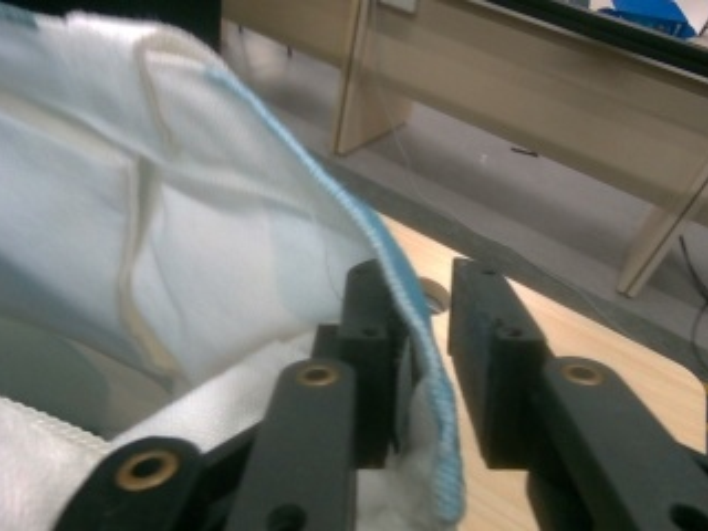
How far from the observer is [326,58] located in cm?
175.4

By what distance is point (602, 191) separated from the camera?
2.147 metres

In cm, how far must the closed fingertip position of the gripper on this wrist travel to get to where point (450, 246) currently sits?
155.5

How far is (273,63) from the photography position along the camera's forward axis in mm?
2588

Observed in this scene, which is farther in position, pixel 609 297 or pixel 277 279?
pixel 609 297

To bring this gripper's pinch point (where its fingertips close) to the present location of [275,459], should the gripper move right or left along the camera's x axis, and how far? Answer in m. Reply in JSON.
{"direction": "left", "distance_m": 0.022}

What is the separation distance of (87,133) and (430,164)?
6.362ft

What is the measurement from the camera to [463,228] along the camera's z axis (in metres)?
1.720

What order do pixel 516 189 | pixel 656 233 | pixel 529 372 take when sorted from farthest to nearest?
pixel 516 189
pixel 656 233
pixel 529 372

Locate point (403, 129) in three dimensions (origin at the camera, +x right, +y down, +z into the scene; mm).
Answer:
(235, -634, 2231)

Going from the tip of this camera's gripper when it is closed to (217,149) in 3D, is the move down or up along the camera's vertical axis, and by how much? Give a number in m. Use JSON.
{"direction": "up", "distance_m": 0.044}

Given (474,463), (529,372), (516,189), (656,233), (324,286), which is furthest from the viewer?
(516,189)

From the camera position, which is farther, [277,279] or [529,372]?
[277,279]

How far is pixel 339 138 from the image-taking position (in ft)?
6.160

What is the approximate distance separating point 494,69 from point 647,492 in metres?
1.581

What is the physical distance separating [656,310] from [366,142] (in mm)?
1273

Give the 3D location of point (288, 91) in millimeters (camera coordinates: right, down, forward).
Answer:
(-315, -848, 2359)

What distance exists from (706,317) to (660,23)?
3.292 ft

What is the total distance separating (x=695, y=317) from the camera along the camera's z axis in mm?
1556

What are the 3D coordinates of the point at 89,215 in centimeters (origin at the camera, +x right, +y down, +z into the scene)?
(-9.7, -1.8, 18.0)

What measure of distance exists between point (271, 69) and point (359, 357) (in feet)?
8.804

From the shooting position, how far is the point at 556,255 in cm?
169.9

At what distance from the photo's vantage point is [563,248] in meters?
1.738

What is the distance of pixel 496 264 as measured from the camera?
160.3cm

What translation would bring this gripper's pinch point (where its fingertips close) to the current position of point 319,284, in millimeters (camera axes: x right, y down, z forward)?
(-24, -3, 39)
